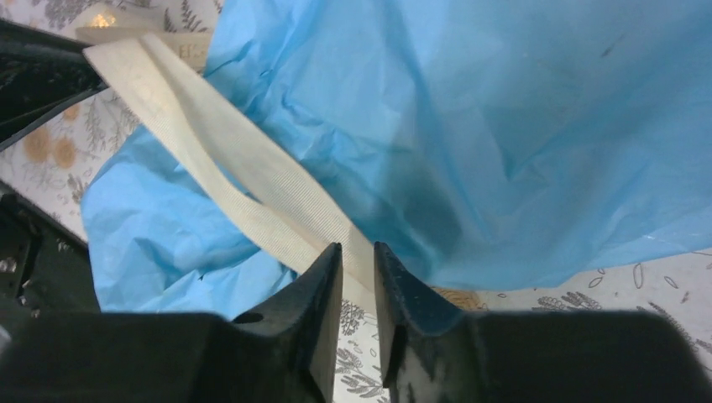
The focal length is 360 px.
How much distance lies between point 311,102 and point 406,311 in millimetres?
102

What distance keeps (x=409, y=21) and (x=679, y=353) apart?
11.9 centimetres

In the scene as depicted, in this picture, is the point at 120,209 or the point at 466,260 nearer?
the point at 466,260

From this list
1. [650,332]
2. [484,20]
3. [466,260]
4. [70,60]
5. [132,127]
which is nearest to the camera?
[650,332]

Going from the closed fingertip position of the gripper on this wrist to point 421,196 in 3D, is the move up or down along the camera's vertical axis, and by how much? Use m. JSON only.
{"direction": "up", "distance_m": 0.022}

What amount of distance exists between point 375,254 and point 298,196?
0.165ft

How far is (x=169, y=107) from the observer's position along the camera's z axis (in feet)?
0.558

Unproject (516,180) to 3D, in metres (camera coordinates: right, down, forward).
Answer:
(0.060, -0.009, 0.137)

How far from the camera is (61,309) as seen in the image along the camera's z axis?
33.0 cm

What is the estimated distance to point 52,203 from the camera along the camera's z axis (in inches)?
13.12

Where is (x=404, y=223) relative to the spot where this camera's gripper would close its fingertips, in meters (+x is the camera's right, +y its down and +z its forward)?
(0.020, -0.011, 0.005)

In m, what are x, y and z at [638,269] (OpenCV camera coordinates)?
(0.141, 0.032, 0.181)

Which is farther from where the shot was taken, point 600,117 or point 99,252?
point 99,252

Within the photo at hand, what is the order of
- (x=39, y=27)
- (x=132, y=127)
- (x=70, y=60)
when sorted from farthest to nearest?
(x=39, y=27)
(x=132, y=127)
(x=70, y=60)

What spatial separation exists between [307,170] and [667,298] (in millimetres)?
187

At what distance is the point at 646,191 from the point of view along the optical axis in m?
0.140

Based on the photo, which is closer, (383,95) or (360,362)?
(383,95)

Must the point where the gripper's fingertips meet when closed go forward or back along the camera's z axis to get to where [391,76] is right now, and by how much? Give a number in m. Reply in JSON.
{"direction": "back", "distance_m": 0.019}

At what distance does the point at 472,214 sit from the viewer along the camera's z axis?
0.468 feet

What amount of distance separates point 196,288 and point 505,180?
0.174m

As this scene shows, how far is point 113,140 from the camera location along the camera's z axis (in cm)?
30.2

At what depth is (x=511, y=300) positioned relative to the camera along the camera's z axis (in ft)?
0.664

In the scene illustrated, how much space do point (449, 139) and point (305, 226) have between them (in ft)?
0.243

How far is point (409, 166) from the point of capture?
142 millimetres

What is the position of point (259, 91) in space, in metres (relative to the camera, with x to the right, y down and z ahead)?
(-0.047, -0.054, 0.170)

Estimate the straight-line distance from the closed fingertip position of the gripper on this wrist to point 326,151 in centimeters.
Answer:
4.5

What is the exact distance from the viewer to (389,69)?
130mm
